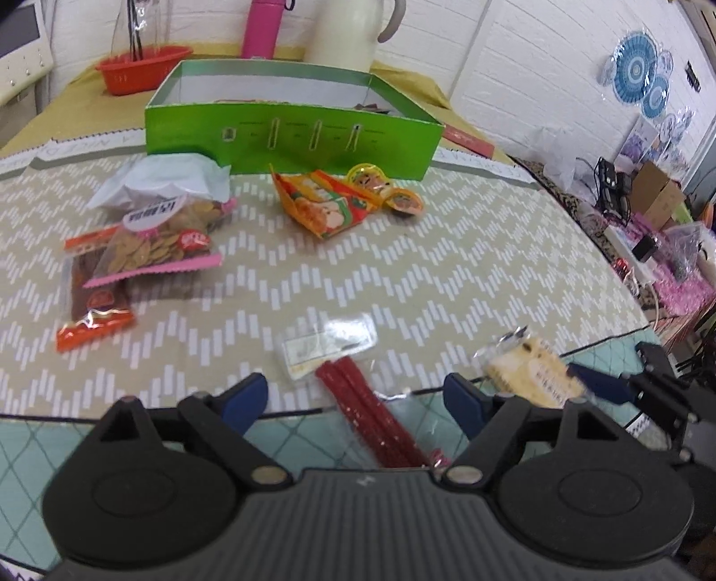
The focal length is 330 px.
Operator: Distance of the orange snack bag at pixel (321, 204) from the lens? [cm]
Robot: 22.4 centimetres
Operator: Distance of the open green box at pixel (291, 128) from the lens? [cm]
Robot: 25.3 centimetres
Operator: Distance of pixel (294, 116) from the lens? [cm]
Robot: 24.4 centimetres
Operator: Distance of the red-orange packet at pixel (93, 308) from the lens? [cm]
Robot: 14.4 centimetres
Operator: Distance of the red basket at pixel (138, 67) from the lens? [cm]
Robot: 32.6 centimetres
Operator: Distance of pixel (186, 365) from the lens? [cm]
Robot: 15.1 centimetres
